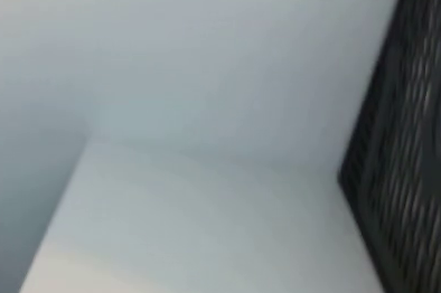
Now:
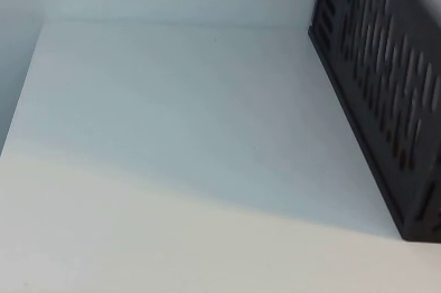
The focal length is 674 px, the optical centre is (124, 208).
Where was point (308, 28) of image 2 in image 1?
[337, 173]
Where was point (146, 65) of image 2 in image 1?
[181, 189]
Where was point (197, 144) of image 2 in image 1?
[224, 270]
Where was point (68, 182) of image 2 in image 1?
[98, 291]
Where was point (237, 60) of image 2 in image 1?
[268, 196]
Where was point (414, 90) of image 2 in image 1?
[439, 247]
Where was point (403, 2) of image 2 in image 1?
[432, 165]
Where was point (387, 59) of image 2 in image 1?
[413, 215]
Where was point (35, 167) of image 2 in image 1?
[68, 272]
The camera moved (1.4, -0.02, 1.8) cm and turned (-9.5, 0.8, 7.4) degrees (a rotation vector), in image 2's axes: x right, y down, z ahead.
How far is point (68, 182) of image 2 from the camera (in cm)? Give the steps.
In image 1: (98, 291)
Lens distortion: small
Without the rotation = (98, 291) rotated by (9.5, -0.8, -7.4) degrees = (92, 182)
Shift in x = 92 - 68 = 24 px
Pixels from centre = 92 - 124 = -32 px
Depth = (focal length * move right - pixels from centre * move ahead) / shift = (674 * 1.4 - (-32) * 1.8) / 24 = (943.6 - (-57.6)) / 24 = 1001.2 / 24 = 41.7 cm
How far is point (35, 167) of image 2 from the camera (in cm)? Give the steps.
In image 1: (68, 272)
Lens distortion: small
Without the rotation = (68, 272) rotated by (9.5, -0.8, -7.4) degrees = (60, 168)
Shift in x = 60 - 35 = 25 px
Pixels from centre = 60 - 124 = -64 px
Depth = (focal length * move right - pixels from centre * move ahead) / shift = (674 * 1.4 - (-64) * 1.8) / 25 = (943.6 - (-115.2)) / 25 = 1058.8 / 25 = 42.4 cm
